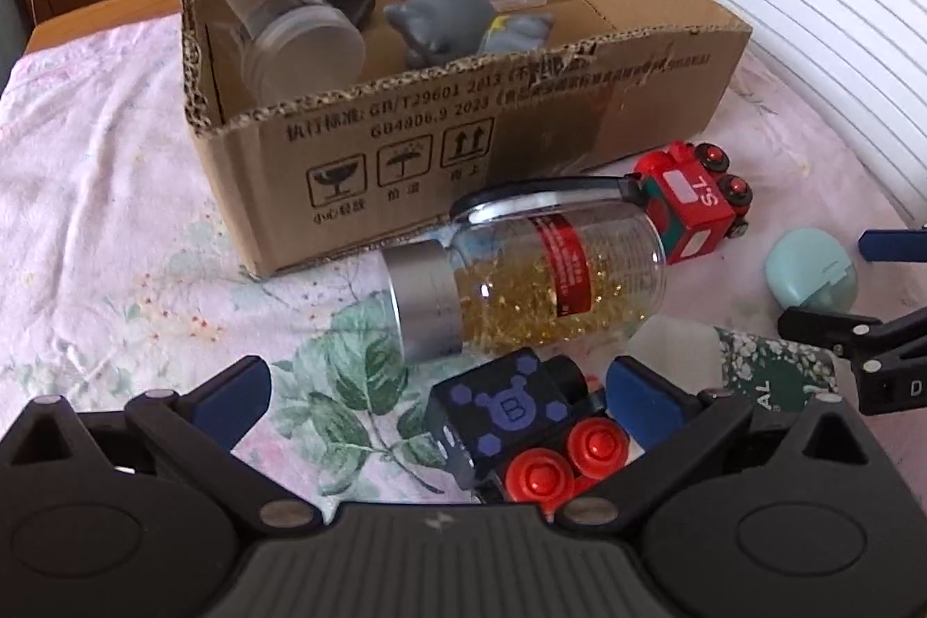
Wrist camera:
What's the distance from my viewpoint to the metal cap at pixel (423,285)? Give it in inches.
Around 5.9 inches.
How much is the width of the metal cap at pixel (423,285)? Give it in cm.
Roughly 1.9 centimetres.
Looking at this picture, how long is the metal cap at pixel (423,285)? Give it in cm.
Maybe 3.6 centimetres.
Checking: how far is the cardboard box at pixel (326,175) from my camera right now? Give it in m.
That's 0.162 metres.
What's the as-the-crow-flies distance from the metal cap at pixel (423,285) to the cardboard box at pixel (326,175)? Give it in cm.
It comes to 4.7 centimetres.
